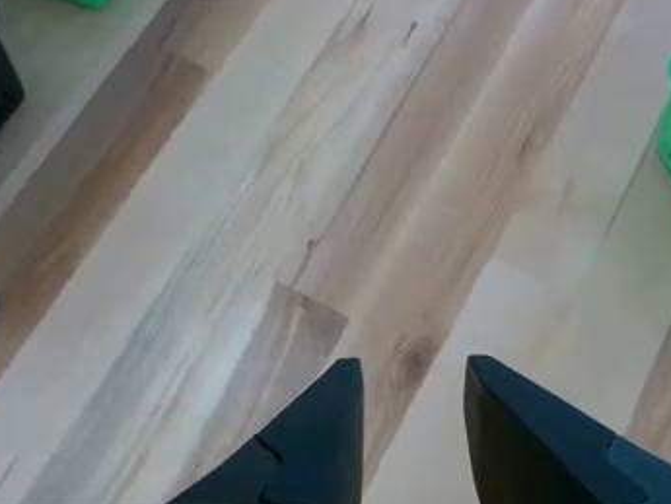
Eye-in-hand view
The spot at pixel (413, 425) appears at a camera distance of 277 mm.
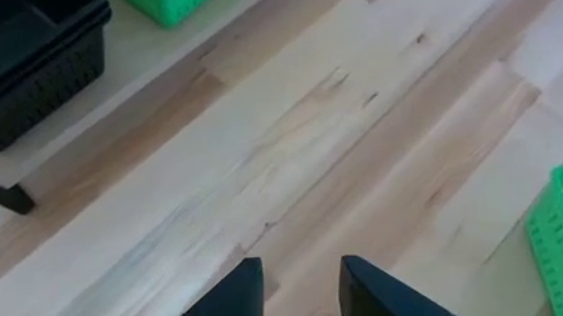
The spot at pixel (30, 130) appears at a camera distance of 278 mm.
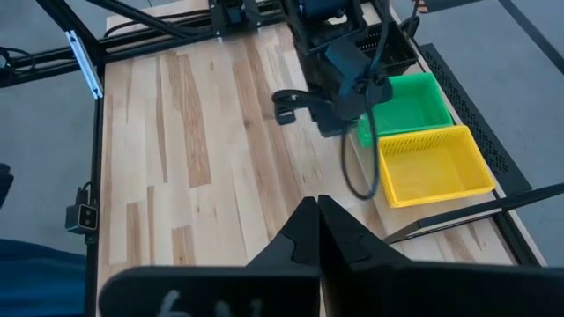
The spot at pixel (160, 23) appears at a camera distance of 706 mm.
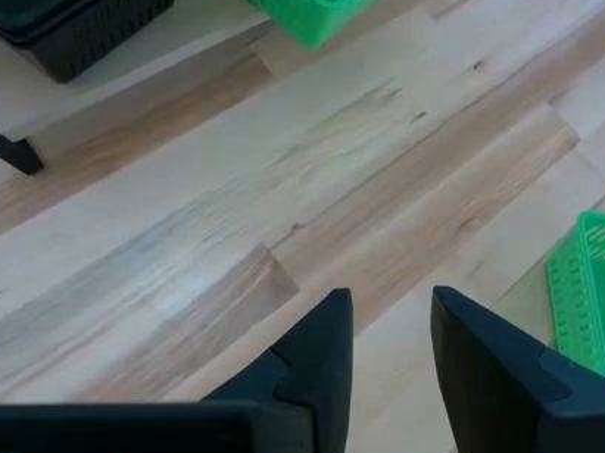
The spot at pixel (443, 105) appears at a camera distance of 363 mm.
